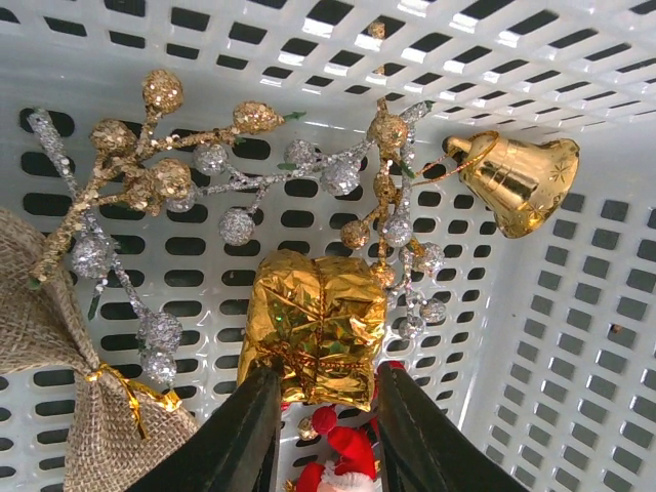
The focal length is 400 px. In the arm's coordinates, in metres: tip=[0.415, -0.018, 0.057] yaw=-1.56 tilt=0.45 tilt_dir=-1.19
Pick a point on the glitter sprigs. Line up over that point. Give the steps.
Glitter sprigs: at (162, 93)
Where the gripper would land: (329, 385)
Offset right in the picture ≈ -0.029 m
Offset up in the picture ≈ 0.067 m
Picture right, in the arm's axes = (cos(yaw), sin(yaw)) = (cos(-1.56), sin(-1.56)) = (0.011, -1.000)
Picture up, in the arm's axes = (-sin(yaw), cos(yaw)) = (1.000, 0.011)
Move = offset right · picture right + offset up · picture up = -0.029 · (0.011, -1.000) + 0.067 · (1.000, 0.011) = (0.067, 0.030) m
Goal = tip + move = (0.415, -0.018) + (0.067, 0.030) = (0.482, 0.012) m
Length of the move = √(0.067² + 0.030²) = 0.073 m
Already lined up (within 0.02 m)? 0.073 ≥ 0.02, so no
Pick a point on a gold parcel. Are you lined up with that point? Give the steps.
Gold parcel: at (316, 319)
Where the gripper would land: (329, 385)
Offset right in the picture ≈ -0.001 m
Offset up in the picture ≈ 0.015 m
Picture right, in the arm's axes = (cos(yaw), sin(yaw)) = (cos(-1.56), sin(-1.56)) = (0.011, -1.000)
Picture up, in the arm's axes = (-sin(yaw), cos(yaw)) = (1.000, 0.011)
Move = offset right · picture right + offset up · picture up = -0.001 · (0.011, -1.000) + 0.015 · (1.000, 0.011) = (0.015, 0.001) m
Goal = tip + move = (0.415, -0.018) + (0.015, 0.001) = (0.430, -0.017) m
Length of the move = √(0.015² + 0.001²) = 0.015 m
Lined up (within 0.02 m)? 0.015 < 0.02, so yes
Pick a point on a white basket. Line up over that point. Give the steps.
White basket: at (574, 328)
Where the gripper would land: (329, 385)
Offset right in the picture ≈ 0.105 m
Offset up in the picture ≈ -0.011 m (measured parallel to the ground, though from here the point appears above the landing spot)
Picture right, in the arm's axes = (cos(yaw), sin(yaw)) = (cos(-1.56), sin(-1.56)) = (0.011, -1.000)
Picture up, in the arm's axes = (-sin(yaw), cos(yaw)) = (1.000, 0.011)
Move = offset right · picture right + offset up · picture up = 0.105 · (0.011, -1.000) + (-0.011) · (1.000, 0.011) = (-0.010, -0.105) m
Goal = tip + move = (0.415, -0.018) + (-0.010, -0.105) = (0.405, -0.123) m
Length of the move = √((-0.010)² + (-0.105)²) = 0.105 m
Already lined up (within 0.02 m)? 0.105 ≥ 0.02, so no
